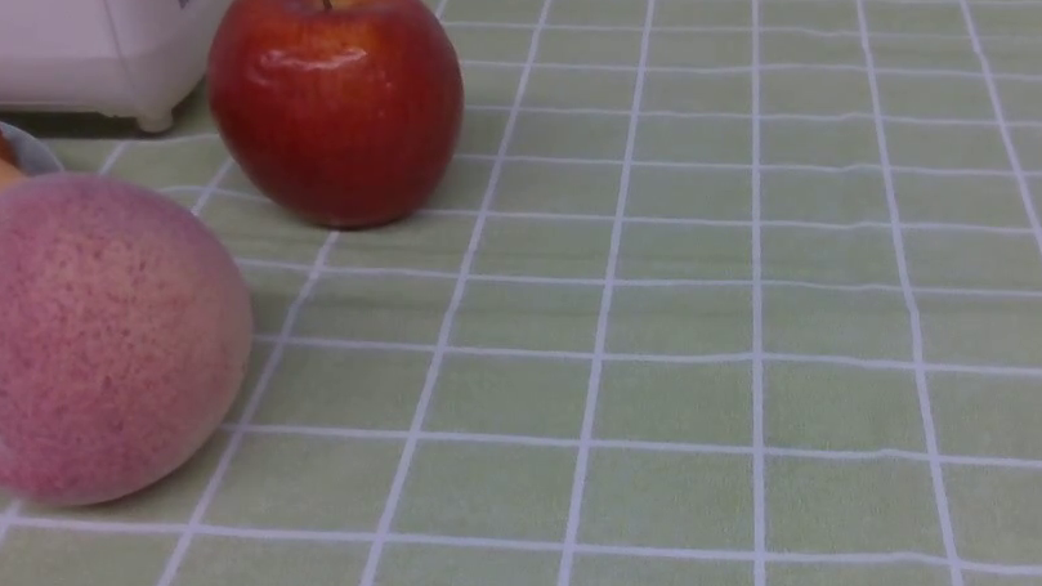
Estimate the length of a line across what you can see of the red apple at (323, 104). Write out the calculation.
Physical size ≈ 7.9 cm
Opposite edges: (209, 104), (463, 104)
Size in pixels = 463 - 209 = 254 px
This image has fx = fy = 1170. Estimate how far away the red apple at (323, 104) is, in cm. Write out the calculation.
Distance from the camera = focal length · physical size / size in pixels = 1170 · 7.9 / 254 = 36.4 cm
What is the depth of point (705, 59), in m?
0.50
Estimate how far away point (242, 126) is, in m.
0.36
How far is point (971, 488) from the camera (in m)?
0.31
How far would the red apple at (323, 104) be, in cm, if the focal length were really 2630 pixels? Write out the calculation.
Distance from the camera = focal length · physical size / size in pixels = 2630 · 7.9 / 254 = 81.8 cm
